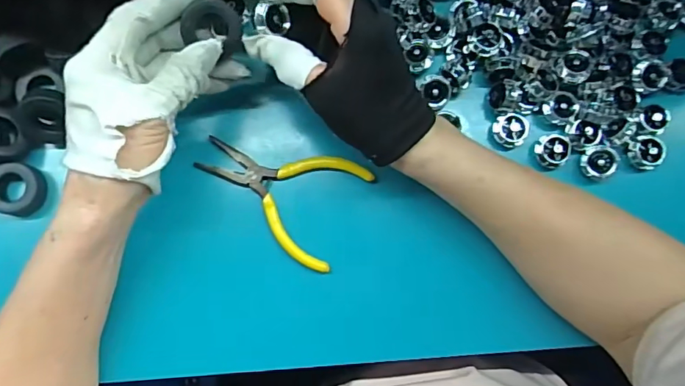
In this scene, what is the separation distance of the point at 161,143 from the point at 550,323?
29.9cm

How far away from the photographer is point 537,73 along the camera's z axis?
365 millimetres

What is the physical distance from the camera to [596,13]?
0.36 meters

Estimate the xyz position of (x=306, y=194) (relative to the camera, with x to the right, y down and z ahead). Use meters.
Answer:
(-0.027, 0.001, 0.384)

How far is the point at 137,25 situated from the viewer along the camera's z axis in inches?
11.68

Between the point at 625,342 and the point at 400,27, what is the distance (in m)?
0.27

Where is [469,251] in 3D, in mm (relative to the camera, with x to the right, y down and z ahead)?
(94, 44, 373)

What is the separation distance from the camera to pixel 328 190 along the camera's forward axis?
1.256 ft

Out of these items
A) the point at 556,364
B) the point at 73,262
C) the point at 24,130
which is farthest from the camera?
the point at 556,364

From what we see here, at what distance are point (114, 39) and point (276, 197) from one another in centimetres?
15.3

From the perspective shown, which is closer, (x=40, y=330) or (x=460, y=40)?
(x=40, y=330)

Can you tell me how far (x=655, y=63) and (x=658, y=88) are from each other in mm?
19

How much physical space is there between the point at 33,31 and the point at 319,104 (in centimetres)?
21.3

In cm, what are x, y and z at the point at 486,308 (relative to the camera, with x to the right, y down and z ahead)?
(11.4, 9.1, 39.7)

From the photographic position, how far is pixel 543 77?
1.190ft

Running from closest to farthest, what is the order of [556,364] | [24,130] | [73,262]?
[73,262] < [24,130] < [556,364]

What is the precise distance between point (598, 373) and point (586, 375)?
0.02 meters

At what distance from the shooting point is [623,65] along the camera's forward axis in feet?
1.23

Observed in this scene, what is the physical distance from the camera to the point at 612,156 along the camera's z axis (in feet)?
1.19

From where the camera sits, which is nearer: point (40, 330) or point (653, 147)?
point (40, 330)

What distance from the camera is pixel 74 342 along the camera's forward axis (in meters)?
0.31

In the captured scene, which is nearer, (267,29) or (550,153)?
(267,29)

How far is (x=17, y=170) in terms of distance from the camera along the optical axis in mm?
352
